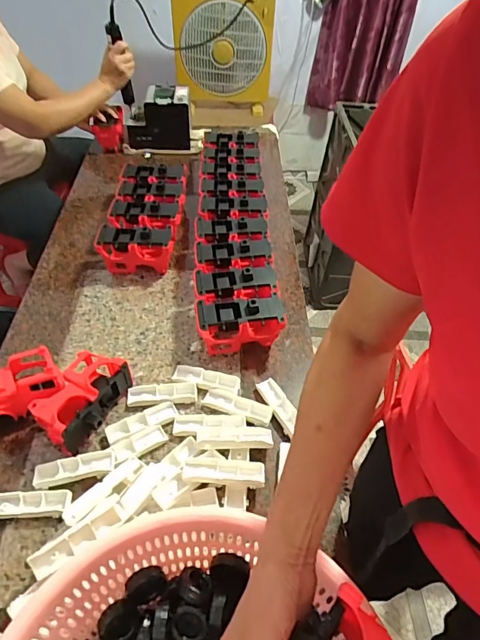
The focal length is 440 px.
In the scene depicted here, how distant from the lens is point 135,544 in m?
0.479

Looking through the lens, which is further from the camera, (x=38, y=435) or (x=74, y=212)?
(x=74, y=212)

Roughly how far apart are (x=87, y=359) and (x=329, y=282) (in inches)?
46.84

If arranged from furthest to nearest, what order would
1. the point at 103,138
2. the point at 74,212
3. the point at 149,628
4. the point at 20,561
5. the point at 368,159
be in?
the point at 103,138
the point at 74,212
the point at 20,561
the point at 149,628
the point at 368,159

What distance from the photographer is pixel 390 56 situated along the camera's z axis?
2143 millimetres

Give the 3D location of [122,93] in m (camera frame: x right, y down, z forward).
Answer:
(-0.323, -0.624, 1.200)

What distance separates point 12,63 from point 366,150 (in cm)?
130.6

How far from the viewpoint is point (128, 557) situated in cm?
48.7

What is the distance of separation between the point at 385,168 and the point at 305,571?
30.8 centimetres

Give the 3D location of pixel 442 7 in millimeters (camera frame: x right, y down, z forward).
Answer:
(978, -1509, 2108)

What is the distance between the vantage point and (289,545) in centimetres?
35.0

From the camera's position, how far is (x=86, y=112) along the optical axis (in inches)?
48.37

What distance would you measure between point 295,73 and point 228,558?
2.150 meters

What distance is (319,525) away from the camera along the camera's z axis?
37.0 centimetres

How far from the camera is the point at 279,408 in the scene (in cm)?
72.7

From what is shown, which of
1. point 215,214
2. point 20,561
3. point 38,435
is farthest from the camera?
point 215,214

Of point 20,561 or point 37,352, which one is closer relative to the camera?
point 20,561

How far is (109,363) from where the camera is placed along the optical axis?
0.698m

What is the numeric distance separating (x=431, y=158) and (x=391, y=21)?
94.57 inches

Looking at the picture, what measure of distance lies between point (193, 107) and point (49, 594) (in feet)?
5.891

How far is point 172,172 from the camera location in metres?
1.070

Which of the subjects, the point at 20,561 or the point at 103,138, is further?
the point at 103,138

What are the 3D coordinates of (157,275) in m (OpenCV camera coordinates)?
(-0.180, -0.097, 0.955)
